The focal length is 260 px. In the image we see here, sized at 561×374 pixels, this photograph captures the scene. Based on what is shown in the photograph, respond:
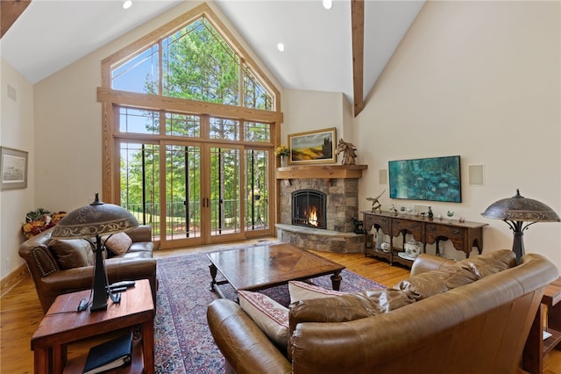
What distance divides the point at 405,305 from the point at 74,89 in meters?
5.66

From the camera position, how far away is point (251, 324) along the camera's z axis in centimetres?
131

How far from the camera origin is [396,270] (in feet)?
12.8

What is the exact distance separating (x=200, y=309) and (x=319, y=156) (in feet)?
12.5

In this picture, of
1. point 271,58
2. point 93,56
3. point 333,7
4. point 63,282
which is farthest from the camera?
point 271,58

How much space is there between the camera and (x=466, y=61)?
3.59 metres

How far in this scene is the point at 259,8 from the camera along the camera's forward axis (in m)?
4.69

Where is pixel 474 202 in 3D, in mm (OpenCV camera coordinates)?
(2691, 213, 3537)

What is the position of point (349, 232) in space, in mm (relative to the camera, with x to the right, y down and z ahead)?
(1347, 884, 4996)

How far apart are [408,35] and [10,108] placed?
5983 millimetres

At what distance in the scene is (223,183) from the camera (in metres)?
5.65

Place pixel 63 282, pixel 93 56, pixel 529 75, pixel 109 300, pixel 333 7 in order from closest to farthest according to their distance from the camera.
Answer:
pixel 109 300 → pixel 63 282 → pixel 529 75 → pixel 333 7 → pixel 93 56

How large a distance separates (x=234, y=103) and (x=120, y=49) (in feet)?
7.51

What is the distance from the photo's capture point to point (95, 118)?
14.8ft

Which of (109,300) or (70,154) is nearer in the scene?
(109,300)

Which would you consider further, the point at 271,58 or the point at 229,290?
the point at 271,58

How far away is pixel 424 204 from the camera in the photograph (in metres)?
4.14

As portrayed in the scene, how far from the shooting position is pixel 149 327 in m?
1.64

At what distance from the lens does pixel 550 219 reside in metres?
1.72

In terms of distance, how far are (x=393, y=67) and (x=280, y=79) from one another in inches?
101

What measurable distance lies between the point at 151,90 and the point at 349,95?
12.8ft

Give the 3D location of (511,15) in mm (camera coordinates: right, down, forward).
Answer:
(2848, -2113, 3146)
